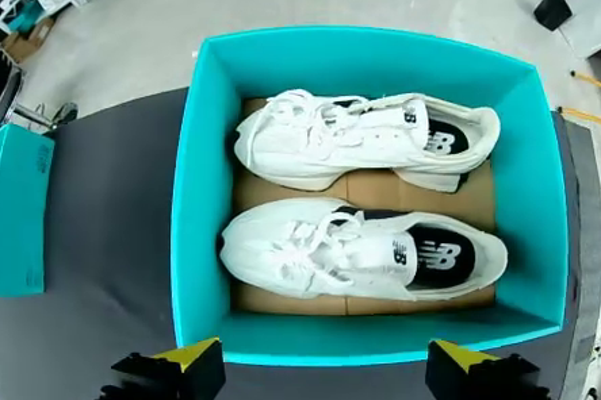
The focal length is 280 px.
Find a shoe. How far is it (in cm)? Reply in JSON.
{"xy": [316, 246], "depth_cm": 24.5}
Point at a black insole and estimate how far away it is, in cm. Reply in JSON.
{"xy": [446, 252], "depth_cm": 29.2}
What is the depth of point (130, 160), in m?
0.35
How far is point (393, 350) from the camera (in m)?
0.22
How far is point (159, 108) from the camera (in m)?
0.35
